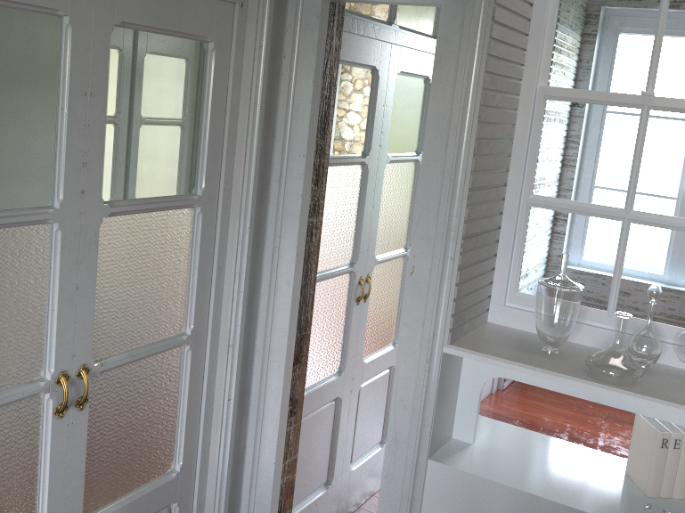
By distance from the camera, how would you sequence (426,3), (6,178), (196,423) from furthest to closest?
(196,423) → (426,3) → (6,178)

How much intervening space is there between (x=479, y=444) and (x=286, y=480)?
728 mm

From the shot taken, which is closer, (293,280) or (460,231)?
(460,231)

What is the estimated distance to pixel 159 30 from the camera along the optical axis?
6.49 feet

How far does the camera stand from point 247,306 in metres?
2.46

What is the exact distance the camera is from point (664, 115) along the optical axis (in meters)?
2.20

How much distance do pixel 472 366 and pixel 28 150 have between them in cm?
140

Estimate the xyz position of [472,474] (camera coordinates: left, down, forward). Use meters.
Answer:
(-0.37, 0.61, 2.25)

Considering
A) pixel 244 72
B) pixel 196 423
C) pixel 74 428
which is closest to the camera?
pixel 74 428

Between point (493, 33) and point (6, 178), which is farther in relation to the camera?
point (493, 33)

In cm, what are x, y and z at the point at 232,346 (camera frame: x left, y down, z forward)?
(33, 27, 243)

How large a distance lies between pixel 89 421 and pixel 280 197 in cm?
85

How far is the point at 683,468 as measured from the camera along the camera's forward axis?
87.1 inches

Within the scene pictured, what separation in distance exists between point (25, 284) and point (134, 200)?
1.21 feet

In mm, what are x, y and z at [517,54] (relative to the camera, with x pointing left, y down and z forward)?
(-513, -590, 2280)

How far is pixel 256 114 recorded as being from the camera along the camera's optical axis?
2.29m

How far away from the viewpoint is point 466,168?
2.13 metres

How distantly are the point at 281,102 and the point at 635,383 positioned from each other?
128cm

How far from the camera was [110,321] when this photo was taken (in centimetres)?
204

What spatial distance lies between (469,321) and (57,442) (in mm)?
1180

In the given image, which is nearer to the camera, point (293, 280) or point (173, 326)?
point (173, 326)

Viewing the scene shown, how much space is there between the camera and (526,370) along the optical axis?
2129 millimetres

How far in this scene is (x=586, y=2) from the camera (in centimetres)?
227
